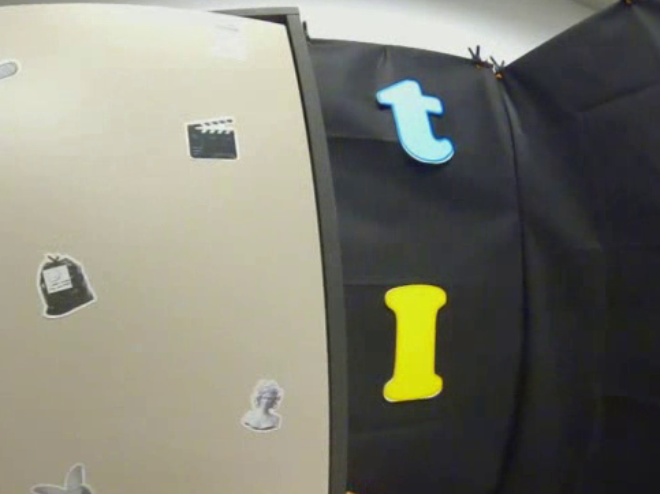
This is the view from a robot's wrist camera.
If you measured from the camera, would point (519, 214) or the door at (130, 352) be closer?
door at (130, 352)
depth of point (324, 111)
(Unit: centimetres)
93.6
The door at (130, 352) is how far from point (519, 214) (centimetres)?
99.4
